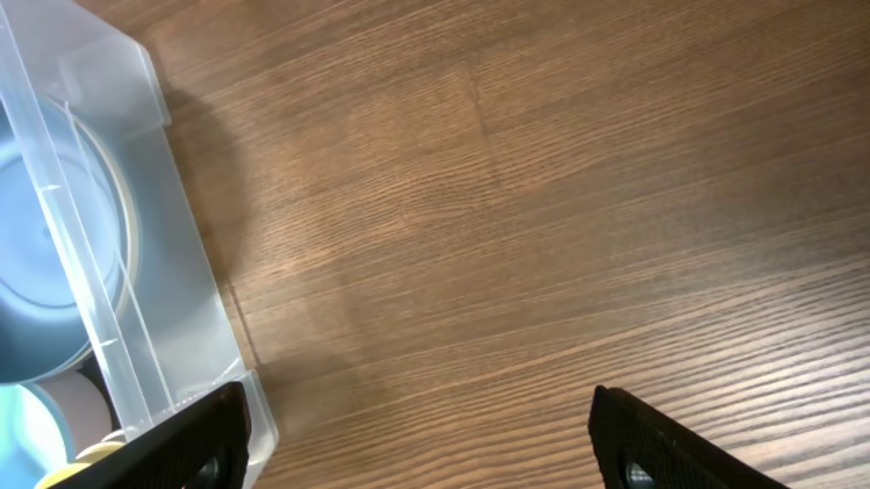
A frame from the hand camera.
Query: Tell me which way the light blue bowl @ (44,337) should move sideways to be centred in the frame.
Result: right
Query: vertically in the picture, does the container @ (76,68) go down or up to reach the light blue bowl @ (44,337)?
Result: down
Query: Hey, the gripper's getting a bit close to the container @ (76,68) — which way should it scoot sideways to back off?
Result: right
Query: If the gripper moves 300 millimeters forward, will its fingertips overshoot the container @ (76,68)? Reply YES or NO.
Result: YES
